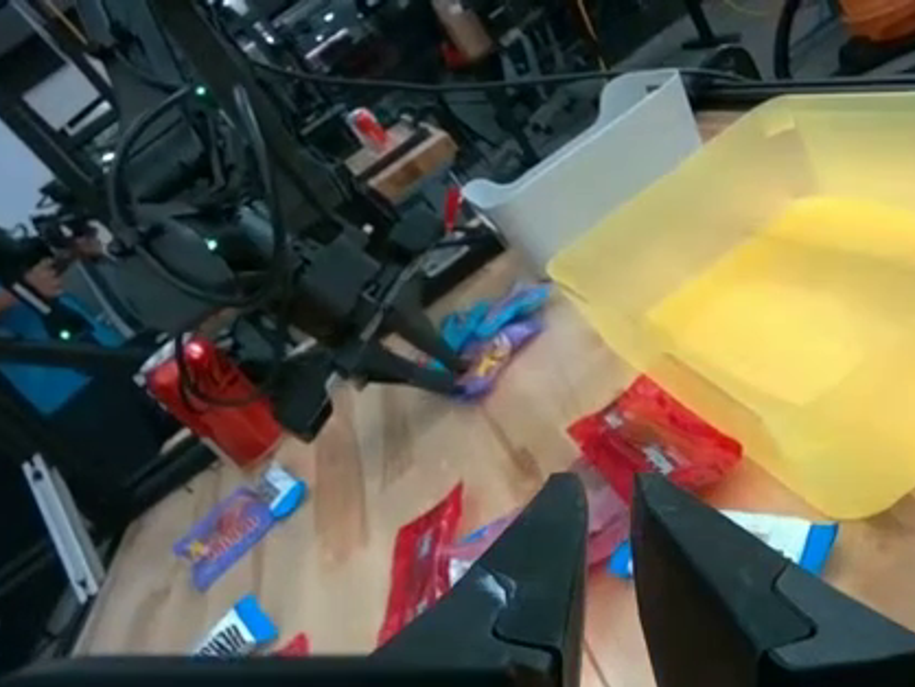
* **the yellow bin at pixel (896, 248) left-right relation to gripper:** right
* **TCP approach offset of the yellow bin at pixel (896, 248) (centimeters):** 27.7
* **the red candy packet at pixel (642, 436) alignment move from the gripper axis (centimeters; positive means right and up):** [3.0, -8.5]
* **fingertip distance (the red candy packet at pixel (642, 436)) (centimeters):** 23.6
